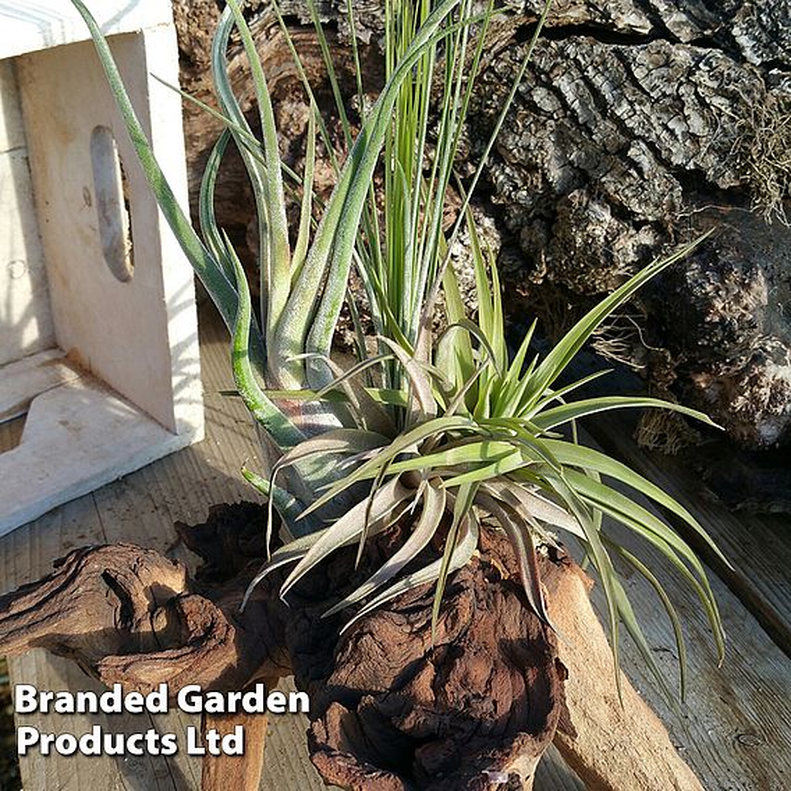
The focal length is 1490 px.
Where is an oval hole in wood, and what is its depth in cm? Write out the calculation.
Position in the image: (112, 204)
Endpoints: (100, 127), (123, 282)
Size in pixels = √((123 - 100)² + (282 - 127)²) = 157 px
Actual size ≈ 8.5 cm
Depth = focal length × actual size / size in pixels = 1490 × 8.5 / 157 = 80.7 cm
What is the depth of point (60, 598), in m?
0.571
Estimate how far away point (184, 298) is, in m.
0.780
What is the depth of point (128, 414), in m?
0.852
